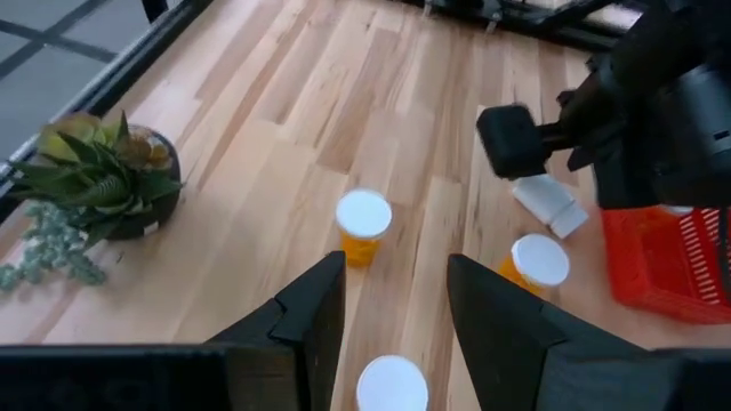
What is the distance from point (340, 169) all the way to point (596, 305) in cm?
28.9

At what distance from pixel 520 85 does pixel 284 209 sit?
38.9 cm

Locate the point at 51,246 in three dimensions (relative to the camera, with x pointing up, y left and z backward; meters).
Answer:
(-0.028, 0.237, -0.275)

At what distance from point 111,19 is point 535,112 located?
7.305 ft

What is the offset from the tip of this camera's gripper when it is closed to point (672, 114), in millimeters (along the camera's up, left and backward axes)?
(74, -165, -101)

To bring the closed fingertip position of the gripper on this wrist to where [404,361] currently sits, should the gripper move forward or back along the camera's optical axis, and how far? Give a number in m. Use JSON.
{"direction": "forward", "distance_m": 0.132}

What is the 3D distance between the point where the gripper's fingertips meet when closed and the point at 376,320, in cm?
22.4

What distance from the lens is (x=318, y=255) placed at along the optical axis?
0.345 metres

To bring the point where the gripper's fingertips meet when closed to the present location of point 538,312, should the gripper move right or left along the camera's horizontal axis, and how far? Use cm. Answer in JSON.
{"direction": "right", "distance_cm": 2.2}

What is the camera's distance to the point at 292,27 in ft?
1.747

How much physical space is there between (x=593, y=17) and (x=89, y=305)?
81.3cm

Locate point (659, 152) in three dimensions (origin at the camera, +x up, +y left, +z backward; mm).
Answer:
(37, -187, -235)

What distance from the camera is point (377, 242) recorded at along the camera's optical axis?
0.322 meters

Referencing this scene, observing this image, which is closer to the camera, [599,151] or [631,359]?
[631,359]

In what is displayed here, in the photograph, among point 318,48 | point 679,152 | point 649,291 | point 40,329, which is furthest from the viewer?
point 318,48

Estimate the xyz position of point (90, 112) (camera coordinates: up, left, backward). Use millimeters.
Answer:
(102, 291, -384)

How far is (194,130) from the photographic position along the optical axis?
1.329ft

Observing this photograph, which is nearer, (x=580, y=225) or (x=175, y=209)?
(x=175, y=209)

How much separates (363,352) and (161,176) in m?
0.210

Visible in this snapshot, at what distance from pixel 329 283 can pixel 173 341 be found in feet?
0.876

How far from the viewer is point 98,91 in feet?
1.307

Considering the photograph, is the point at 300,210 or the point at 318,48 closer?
the point at 300,210

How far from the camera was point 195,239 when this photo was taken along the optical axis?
33.7cm

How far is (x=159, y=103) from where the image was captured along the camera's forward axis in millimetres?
419

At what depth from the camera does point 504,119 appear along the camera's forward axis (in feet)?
0.991

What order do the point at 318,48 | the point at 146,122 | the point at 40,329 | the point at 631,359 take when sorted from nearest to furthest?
the point at 631,359 < the point at 40,329 < the point at 146,122 < the point at 318,48

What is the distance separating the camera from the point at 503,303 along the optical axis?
0.074 m
